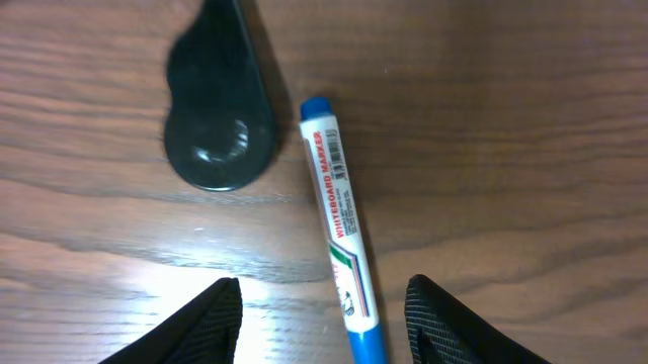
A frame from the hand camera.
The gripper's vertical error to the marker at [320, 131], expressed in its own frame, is 0.033 m up.
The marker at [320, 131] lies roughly 0.067 m from the fingertips.
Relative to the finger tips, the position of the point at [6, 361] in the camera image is lower.
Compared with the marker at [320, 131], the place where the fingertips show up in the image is lower.
